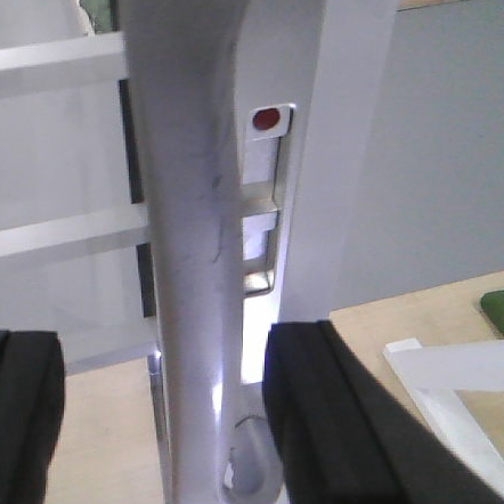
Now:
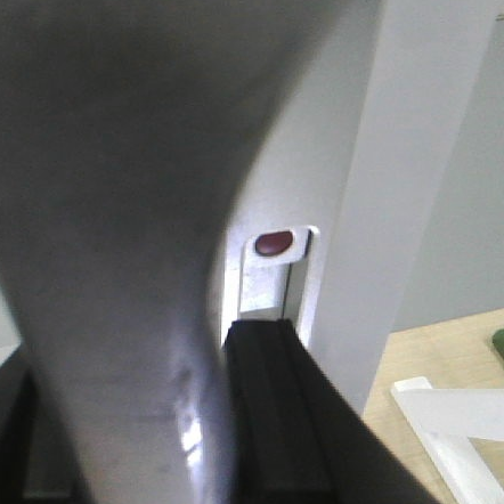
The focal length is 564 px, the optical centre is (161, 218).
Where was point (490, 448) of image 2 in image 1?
[478, 403]
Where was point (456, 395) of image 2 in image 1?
[443, 351]
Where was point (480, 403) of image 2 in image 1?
[465, 357]
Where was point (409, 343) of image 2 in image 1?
[402, 308]
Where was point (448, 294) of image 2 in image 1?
[439, 262]
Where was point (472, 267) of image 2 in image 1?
[463, 236]
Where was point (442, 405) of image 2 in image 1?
[431, 362]
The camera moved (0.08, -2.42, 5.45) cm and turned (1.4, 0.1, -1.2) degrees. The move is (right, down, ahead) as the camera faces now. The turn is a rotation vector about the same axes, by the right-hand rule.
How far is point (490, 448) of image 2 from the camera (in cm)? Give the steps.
Match in image 1: (478, 403)
Lens distortion: small
Corrected for the turn = (478, 403) rotated by (-1.4, -0.1, 1.2) degrees = (475, 425)
Parallax in y = 425 - 448 = -23 px
Pixels from centre = 425 - 218 = 207 px
Depth = (focal length * move down - pixels from centre * move ahead) / parallax = (564 * (-2.42) - 207 * 5.45) / (-23) = (-1364.88 - 1128.15) / (-23) = -2493.03 / (-23) = 108.4 cm
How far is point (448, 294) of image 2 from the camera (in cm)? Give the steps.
Match in image 1: (439, 262)
Lens distortion: small
Corrected for the turn = (439, 262) rotated by (-1.4, -0.1, 1.2) degrees = (437, 282)
Parallax in y = 282 - 294 = -12 px
Pixels from centre = 282 - 218 = 64 px
Depth = (focal length * move down - pixels from centre * move ahead) / parallax = (564 * (-2.42) - 64 * 5.45) / (-12) = (-1364.88 - 348.8) / (-12) = -1713.68 / (-12) = 142.8 cm
